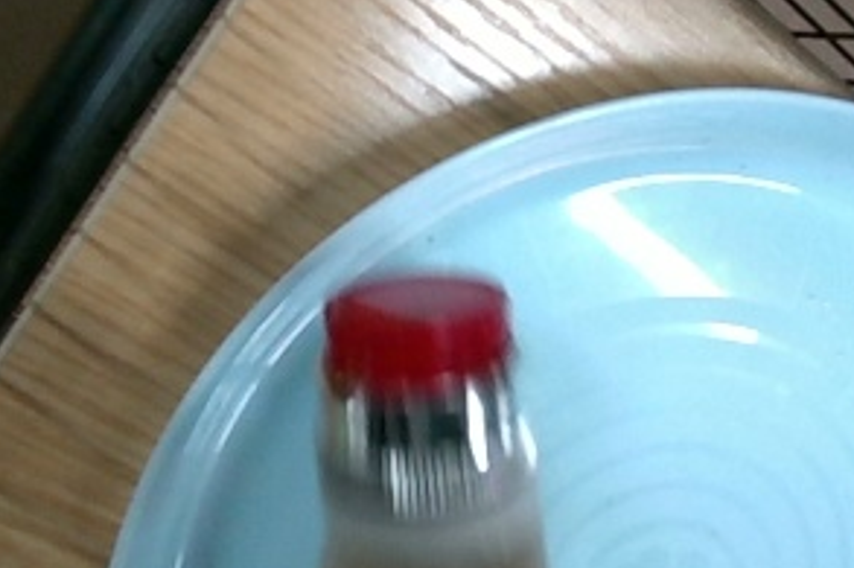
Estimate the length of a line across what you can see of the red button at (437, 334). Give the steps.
True size ≈ 2.1 cm
Opposite edges: (327, 334), (508, 334)
Size in pixels = 508 − 327 = 181 px
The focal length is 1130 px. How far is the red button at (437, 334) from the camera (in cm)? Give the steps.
Distance from the camera = focal length × true size ÷ size in pixels = 1130 × 2.1 ÷ 181 = 13.1 cm
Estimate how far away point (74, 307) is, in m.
0.167
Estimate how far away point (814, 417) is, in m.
0.201
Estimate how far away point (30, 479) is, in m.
0.172
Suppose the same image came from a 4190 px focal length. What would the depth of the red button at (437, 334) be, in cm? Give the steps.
Distance from the camera = focal length × true size ÷ size in pixels = 4190 × 2.1 ÷ 181 = 48.6 cm
